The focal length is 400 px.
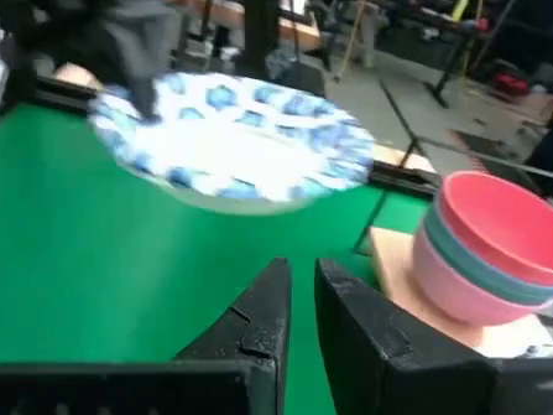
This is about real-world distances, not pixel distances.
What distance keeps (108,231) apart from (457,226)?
365mm

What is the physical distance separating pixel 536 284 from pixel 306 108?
9.87 inches

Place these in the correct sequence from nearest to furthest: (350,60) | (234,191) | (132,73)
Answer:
1. (234,191)
2. (132,73)
3. (350,60)

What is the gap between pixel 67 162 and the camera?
0.52 meters

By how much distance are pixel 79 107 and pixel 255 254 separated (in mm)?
374

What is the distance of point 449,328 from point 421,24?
4.86 meters

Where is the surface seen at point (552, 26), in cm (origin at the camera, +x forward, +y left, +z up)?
(436.2, -300.4, 196.7)

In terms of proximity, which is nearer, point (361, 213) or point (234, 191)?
point (234, 191)

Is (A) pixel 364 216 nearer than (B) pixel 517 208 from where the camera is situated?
No

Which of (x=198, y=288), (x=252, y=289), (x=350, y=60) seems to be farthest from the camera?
(x=350, y=60)

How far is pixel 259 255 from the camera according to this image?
48.8 cm

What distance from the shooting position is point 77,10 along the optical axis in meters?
0.26

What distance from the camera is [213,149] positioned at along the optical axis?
0.31m

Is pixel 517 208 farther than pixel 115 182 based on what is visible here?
No

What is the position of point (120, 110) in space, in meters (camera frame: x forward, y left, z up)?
(0.275, 0.108, 0.067)

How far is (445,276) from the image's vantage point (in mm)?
388

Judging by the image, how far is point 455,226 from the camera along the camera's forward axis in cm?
37.0

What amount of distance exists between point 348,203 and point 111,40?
1.489 feet

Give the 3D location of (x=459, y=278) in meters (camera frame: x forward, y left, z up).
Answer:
(0.376, -0.172, -0.066)

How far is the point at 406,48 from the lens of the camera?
473.0 centimetres

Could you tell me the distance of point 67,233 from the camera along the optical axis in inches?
16.86

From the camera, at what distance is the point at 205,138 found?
0.32 meters

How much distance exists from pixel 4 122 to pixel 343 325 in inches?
24.98
